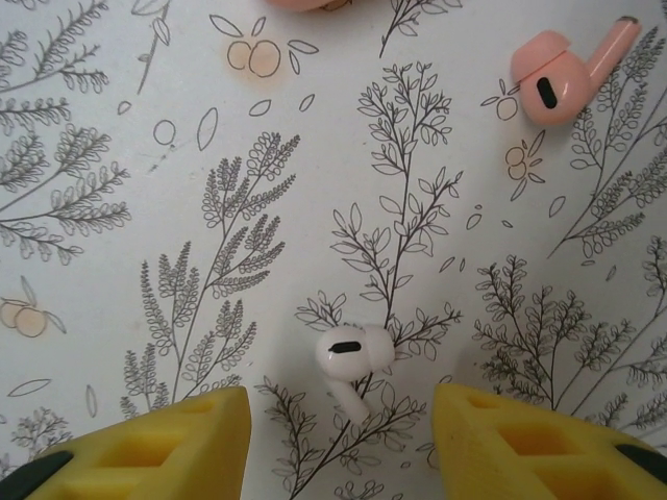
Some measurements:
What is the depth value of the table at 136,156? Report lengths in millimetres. 107 millimetres or so.
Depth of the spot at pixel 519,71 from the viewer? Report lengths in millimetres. It's roughly 100 millimetres from the lens.
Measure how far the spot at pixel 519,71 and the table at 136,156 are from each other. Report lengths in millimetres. approx 101 millimetres
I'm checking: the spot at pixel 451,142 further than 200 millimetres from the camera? nope
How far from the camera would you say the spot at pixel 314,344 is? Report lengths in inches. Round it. Close to 5 inches.
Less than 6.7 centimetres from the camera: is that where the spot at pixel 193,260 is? nope
